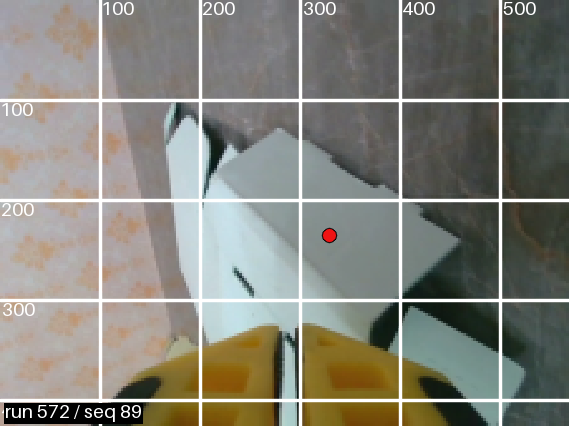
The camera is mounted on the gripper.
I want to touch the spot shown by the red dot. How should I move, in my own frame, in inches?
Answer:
0.5 in right / 0.5 in up / 1.4 in forward
